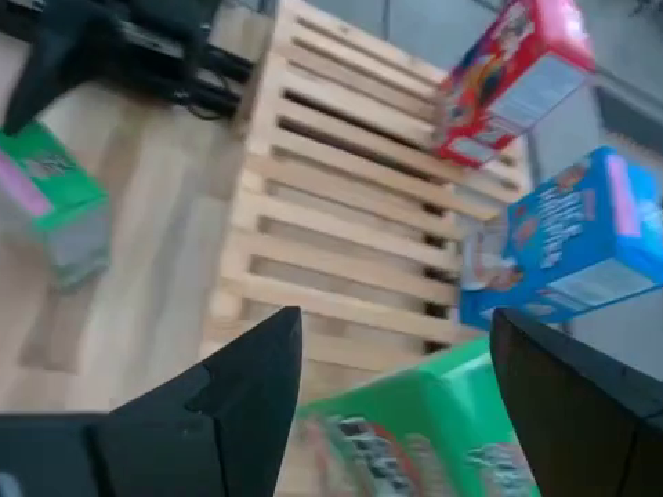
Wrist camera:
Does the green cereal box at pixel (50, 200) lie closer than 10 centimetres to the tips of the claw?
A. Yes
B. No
B
